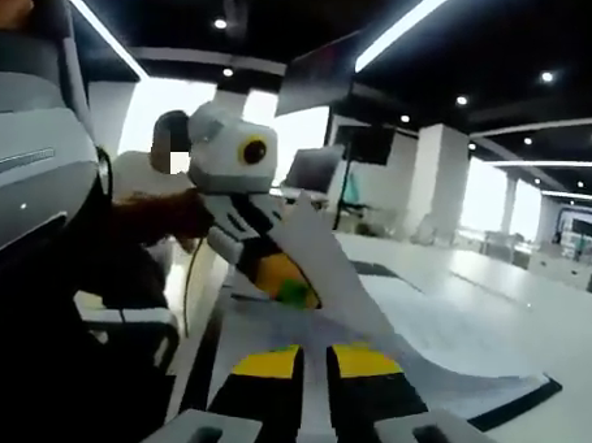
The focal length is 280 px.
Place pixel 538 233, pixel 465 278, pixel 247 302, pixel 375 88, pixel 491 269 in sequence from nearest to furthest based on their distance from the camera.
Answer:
pixel 247 302 < pixel 465 278 < pixel 491 269 < pixel 375 88 < pixel 538 233

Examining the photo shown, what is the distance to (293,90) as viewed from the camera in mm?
1334

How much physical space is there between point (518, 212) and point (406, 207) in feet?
9.878

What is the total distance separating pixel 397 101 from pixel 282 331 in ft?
16.042

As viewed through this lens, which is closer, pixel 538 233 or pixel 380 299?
pixel 380 299

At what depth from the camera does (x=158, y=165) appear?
3.619ft

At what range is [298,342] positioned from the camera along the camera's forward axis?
0.745 ft

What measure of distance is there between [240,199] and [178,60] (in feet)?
16.437

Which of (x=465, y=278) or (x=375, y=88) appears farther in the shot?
(x=375, y=88)

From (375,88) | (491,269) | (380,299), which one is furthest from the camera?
(375,88)

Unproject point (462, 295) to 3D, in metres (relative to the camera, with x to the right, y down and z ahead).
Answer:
(0.314, 0.144, 0.442)

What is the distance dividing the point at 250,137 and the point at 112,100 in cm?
572.9

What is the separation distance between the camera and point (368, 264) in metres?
0.613

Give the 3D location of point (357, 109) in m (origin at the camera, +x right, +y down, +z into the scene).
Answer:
(1.147, -2.144, 4.874)

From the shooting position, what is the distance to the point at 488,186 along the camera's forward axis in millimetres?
4876

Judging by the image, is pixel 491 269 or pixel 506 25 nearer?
pixel 491 269

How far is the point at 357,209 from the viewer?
2471 mm

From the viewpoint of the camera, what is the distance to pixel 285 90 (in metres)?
1.403

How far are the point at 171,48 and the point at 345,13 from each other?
287.3cm

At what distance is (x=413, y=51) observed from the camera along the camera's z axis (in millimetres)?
2762

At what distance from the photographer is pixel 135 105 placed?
14.055ft

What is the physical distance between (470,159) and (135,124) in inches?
263.08

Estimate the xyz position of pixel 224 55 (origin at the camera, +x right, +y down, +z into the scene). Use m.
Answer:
(-1.192, -2.654, 3.736)
